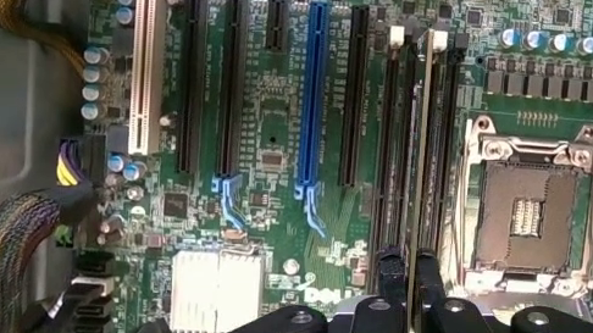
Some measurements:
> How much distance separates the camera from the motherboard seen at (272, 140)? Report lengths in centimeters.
24.7 cm
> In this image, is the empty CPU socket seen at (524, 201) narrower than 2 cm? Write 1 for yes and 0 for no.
0
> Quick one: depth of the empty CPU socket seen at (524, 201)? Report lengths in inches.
9.9 in
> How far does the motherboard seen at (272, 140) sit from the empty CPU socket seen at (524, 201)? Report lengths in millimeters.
135 mm
